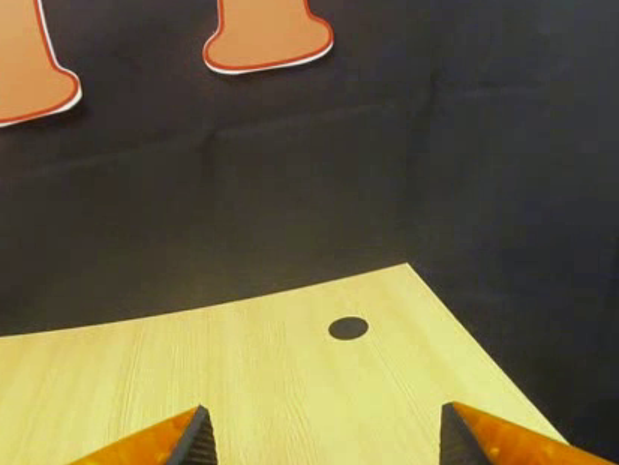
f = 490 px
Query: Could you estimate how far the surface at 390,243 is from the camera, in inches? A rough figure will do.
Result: It's 30 inches away.
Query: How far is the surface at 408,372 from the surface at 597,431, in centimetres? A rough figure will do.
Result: Just about 60 centimetres.
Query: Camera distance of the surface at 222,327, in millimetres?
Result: About 686 millimetres.
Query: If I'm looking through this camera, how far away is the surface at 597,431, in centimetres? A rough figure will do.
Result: Approximately 78 centimetres.
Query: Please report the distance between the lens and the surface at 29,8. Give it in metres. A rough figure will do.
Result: I'd estimate 0.45 metres.
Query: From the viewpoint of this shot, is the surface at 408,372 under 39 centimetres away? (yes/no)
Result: no
